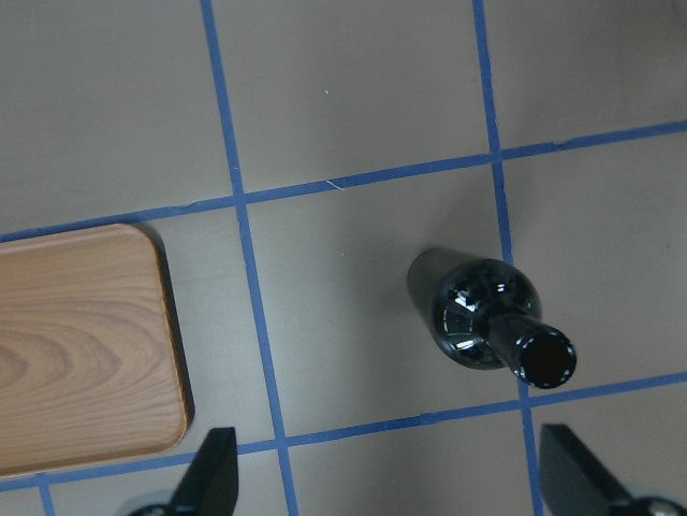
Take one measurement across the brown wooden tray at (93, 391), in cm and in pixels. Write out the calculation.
Real span ≈ 22.5 cm
Edges: (64, 233), (99, 461)
Span in pixels = √((99 - 64)² + (461 - 233)²) = 231 px
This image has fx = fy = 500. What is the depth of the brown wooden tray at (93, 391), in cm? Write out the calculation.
Distance from the camera = focal length × real span / span in pixels = 500 × 22.5 / 231 = 48.7 cm
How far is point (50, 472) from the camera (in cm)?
49.3
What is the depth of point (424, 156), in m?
0.46
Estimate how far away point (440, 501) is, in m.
0.50
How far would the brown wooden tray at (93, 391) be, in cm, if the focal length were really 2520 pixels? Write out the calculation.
Distance from the camera = focal length × real span / span in pixels = 2520 × 22.5 / 231 = 245.5 cm
